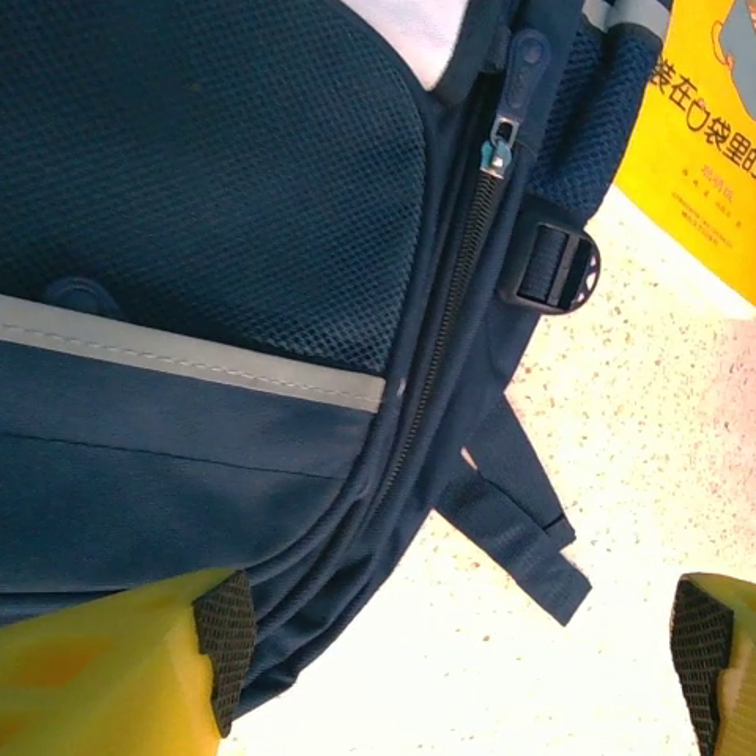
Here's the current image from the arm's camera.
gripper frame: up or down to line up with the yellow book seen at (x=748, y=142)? up
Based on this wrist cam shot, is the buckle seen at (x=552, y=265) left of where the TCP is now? no
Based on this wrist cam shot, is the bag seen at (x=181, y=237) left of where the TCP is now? yes
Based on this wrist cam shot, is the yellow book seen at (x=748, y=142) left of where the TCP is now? no
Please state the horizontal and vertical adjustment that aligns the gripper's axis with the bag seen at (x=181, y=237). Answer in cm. left by 6.2 centimetres, then up by 3.9 centimetres
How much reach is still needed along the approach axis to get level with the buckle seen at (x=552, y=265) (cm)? around 14.2 centimetres
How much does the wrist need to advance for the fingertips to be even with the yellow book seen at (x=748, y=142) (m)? around 0.252 metres
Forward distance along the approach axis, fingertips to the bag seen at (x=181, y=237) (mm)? around 67 millimetres
